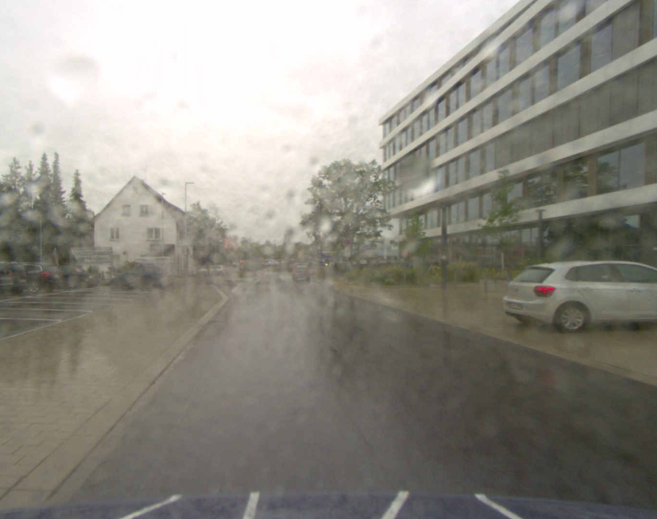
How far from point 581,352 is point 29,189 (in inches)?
2267

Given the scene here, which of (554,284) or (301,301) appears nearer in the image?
(554,284)

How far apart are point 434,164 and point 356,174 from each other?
12.9 m

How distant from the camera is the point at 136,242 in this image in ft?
158

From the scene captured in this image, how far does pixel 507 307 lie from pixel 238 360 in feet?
20.6

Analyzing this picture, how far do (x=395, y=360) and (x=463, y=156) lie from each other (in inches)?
1958

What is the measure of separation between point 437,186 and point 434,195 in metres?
1.26

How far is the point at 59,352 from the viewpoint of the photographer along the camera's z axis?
7.67m

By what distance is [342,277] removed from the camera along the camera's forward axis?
45170 millimetres

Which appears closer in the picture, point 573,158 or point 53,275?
point 53,275

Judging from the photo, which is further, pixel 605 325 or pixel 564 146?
pixel 564 146

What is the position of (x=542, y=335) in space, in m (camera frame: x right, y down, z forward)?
(4.39, 1.64, 10.24)

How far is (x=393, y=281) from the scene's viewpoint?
2833 cm

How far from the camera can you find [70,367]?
661 cm

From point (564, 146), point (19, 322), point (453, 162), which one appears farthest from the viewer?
point (453, 162)

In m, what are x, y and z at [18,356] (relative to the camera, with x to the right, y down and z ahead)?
(-5.72, 1.78, 7.19)

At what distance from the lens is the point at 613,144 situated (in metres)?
32.9

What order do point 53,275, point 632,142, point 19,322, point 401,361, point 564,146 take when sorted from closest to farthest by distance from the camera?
1. point 401,361
2. point 19,322
3. point 53,275
4. point 632,142
5. point 564,146

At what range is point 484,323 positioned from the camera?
12.0 m

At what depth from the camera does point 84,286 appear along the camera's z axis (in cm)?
2716

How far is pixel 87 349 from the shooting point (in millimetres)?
8083

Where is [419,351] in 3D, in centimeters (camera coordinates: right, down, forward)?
(159, 173, 862)

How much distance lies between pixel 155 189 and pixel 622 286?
5624 cm
